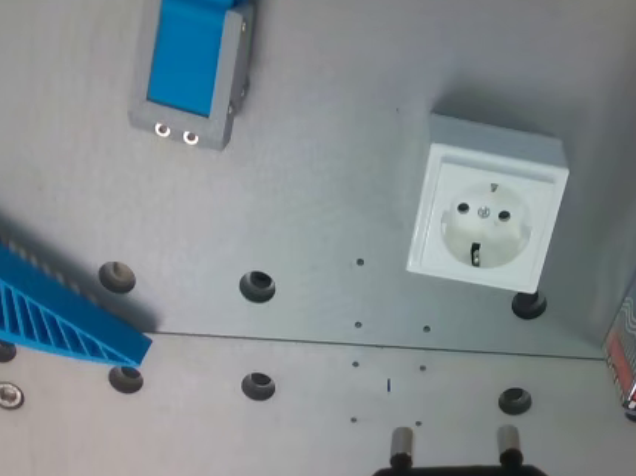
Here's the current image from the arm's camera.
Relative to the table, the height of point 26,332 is 1.2 inches.
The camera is 16.4 inches above the table.
